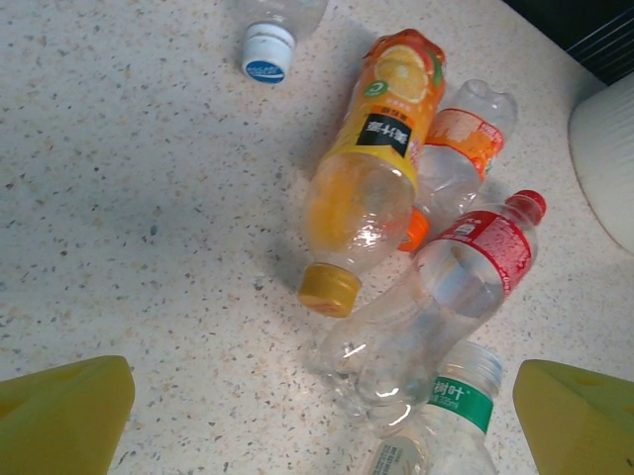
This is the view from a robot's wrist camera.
Before I pick it up, is the yellow cap near 329,289 wider than 4.4 cm? (Y/N)
N.
Before I pick it up, is the bottle near 362,190 wider than 3 cm? (Y/N)
Y.
Quick one: depth of the bottle near 362,190? Roughly is fine.
About 20 cm from the camera.
